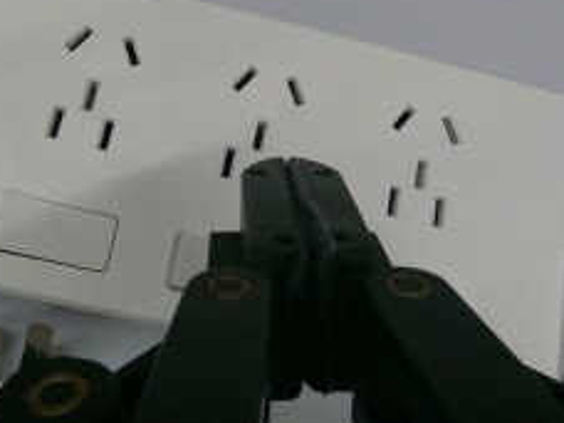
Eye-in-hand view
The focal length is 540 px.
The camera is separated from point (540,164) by 15.1 centimeters.
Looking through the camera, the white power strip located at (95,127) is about 13.1 centimeters away.
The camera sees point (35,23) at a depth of 13.3 centimeters.
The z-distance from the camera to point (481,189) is 14.7 centimeters.
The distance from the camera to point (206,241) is 13.1 centimeters.
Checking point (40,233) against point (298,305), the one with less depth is point (298,305).
